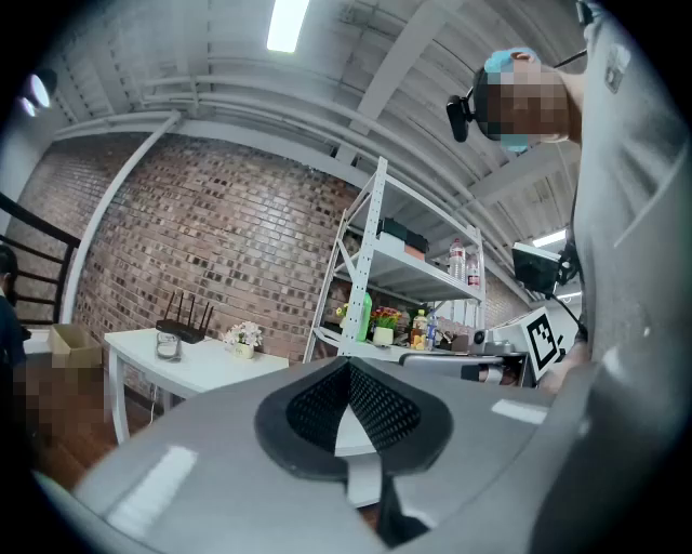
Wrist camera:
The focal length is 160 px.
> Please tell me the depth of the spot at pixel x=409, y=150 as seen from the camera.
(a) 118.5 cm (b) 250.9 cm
a
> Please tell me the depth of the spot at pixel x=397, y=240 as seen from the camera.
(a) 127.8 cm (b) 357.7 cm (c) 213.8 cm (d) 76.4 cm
d
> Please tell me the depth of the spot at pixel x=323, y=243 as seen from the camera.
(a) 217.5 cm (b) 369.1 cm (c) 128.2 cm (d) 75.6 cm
c
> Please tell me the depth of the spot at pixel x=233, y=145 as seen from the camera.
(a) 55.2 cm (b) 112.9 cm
b
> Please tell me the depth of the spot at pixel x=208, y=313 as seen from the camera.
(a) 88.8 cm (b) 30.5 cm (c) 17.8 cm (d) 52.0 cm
a
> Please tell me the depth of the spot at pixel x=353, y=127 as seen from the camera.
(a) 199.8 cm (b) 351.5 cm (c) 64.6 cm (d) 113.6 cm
d
